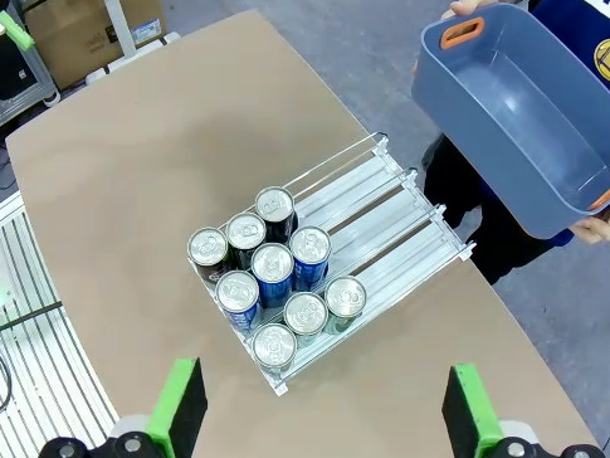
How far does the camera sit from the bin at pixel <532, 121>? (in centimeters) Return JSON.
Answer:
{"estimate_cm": 54.9}
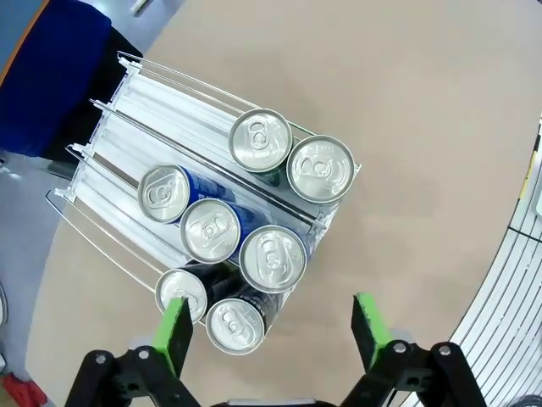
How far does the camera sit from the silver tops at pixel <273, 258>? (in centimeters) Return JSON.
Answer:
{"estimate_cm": 22.6}
